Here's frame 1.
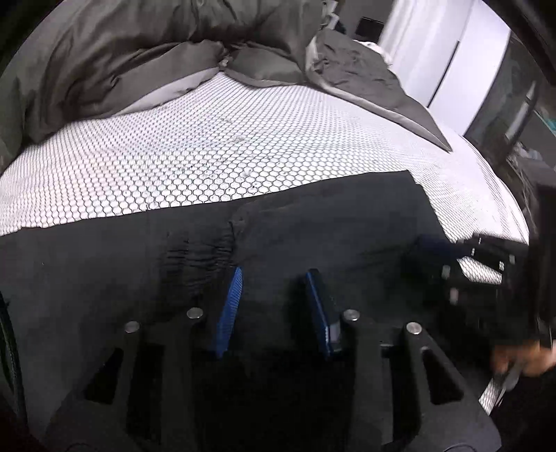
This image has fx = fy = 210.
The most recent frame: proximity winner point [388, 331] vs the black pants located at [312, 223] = point [388, 331]
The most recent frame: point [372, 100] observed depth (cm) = 46.6
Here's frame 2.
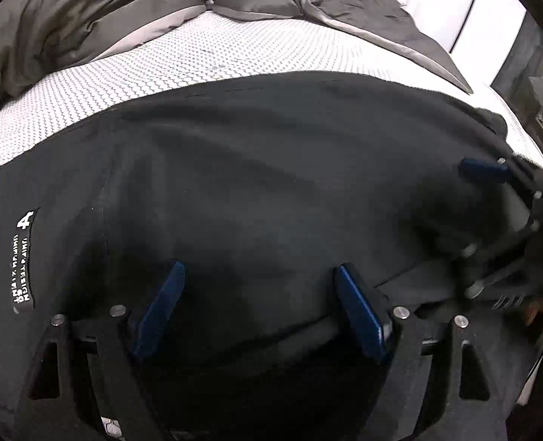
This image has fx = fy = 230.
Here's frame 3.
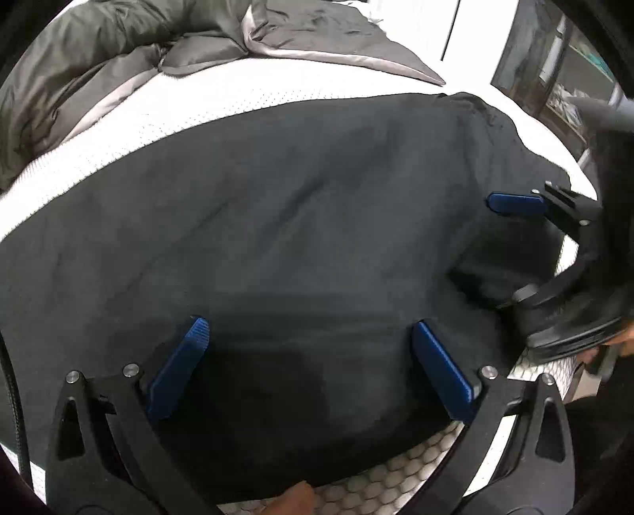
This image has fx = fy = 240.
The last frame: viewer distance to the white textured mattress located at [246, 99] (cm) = 29.7
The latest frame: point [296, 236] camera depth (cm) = 13.5
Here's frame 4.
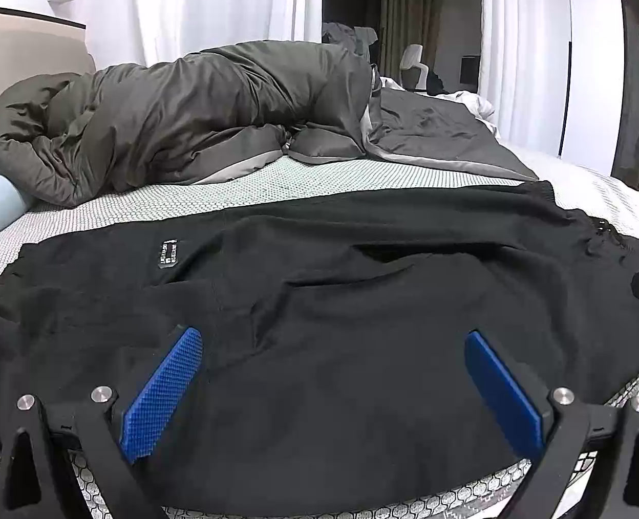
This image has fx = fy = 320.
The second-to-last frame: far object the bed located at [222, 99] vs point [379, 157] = bed located at [222, 99]
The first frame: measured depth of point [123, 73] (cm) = 24.7
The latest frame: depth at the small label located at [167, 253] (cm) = 34.2
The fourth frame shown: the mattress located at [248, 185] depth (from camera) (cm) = 61.7
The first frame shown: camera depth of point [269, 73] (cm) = 39.5
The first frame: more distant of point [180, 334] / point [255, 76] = point [255, 76]
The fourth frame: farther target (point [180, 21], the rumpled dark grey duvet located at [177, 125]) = point [180, 21]
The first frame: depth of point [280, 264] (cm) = 13.5
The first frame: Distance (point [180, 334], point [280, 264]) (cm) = 8.2
